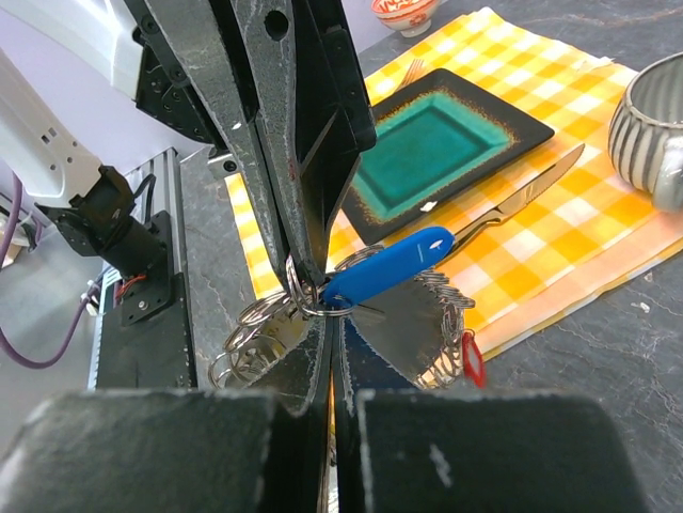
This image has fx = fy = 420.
**For the red tag at (480, 379) to have a smaller x coordinate than the blue-headed key at (339, 294), which way must the x-axis increase across the image: right or left? Format: JSON**
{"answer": "left"}

**Seen from the camera, does reaching the red tag at (480, 379) from its right put the hand between the blue-headed key at (339, 294) and the red tag at (480, 379)? Format: JSON**
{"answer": "no"}

